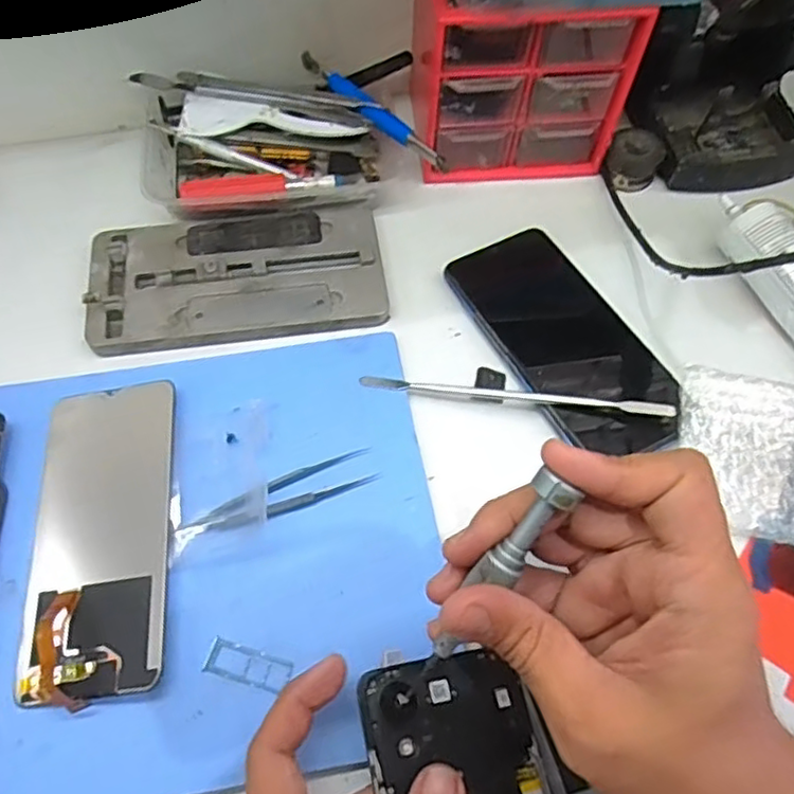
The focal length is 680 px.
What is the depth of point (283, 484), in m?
0.341
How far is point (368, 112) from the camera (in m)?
0.438
